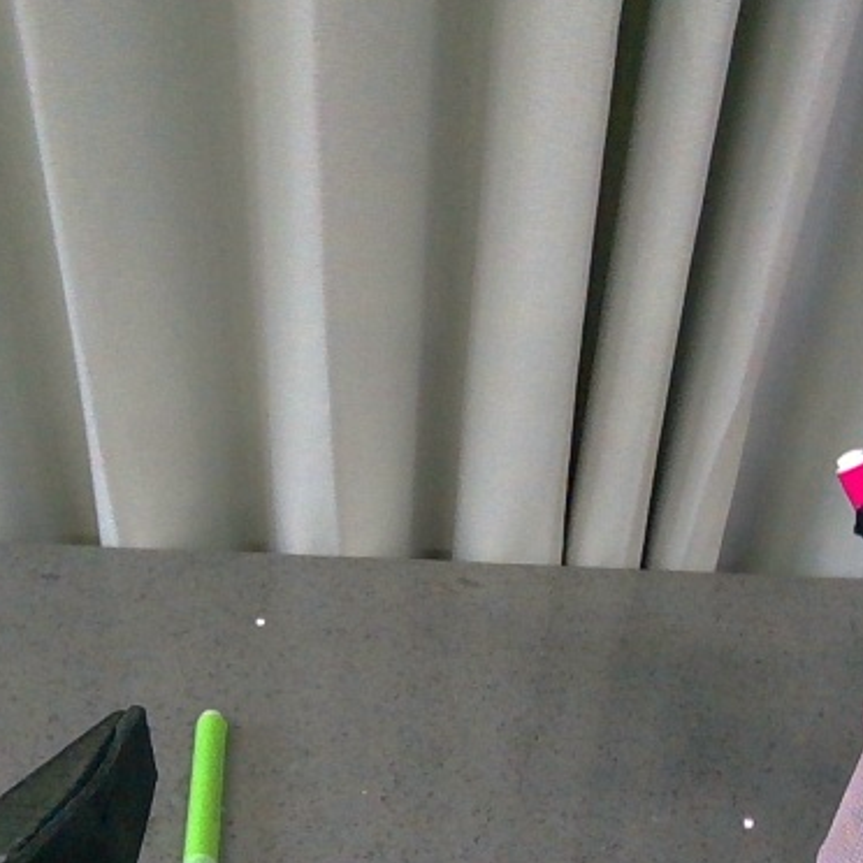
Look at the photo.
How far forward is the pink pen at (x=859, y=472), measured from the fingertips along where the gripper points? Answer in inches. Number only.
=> 8.3
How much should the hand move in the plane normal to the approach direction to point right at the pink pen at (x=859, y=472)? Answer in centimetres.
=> right 13.8, down 6.5
